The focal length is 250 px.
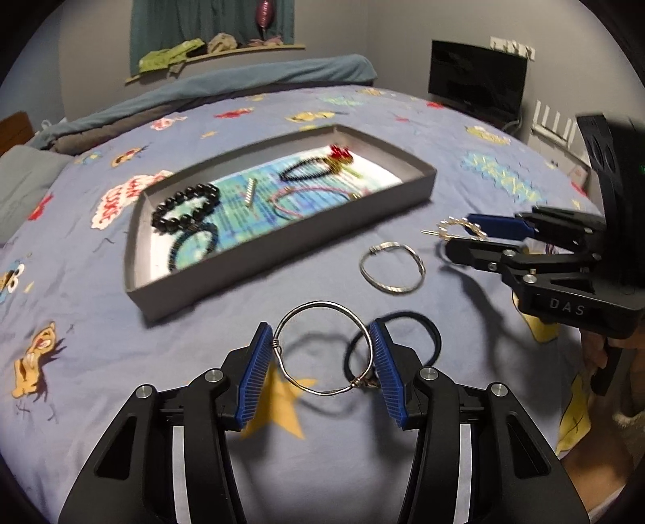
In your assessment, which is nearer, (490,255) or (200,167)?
(490,255)

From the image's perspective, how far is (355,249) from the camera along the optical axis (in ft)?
0.629

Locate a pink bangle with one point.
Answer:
(298,200)

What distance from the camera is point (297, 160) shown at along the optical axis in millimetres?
316

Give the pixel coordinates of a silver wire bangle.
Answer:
(322, 308)

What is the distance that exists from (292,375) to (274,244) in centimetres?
8.8

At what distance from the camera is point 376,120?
486 millimetres

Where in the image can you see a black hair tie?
[403,338]

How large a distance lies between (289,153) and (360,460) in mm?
350

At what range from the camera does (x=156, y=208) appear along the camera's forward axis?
0.804 feet

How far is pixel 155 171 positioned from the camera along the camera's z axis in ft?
1.126

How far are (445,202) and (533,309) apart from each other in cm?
18.0

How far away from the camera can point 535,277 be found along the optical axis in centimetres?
8.9

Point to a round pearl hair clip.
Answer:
[455, 227]

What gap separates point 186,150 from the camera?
40.3 cm

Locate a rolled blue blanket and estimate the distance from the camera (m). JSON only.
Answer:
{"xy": [249, 85], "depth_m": 0.861}

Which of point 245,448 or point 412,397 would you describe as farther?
point 245,448

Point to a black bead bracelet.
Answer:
[185, 205]

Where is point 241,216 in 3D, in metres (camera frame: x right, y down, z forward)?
(-0.080, -0.049, 0.233)

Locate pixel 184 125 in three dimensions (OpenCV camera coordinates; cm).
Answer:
(-41.6, -42.2, 57.4)

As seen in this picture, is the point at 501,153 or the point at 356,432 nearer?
the point at 356,432

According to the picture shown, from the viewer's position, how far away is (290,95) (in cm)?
77.7

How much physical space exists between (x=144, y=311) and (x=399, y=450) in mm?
184
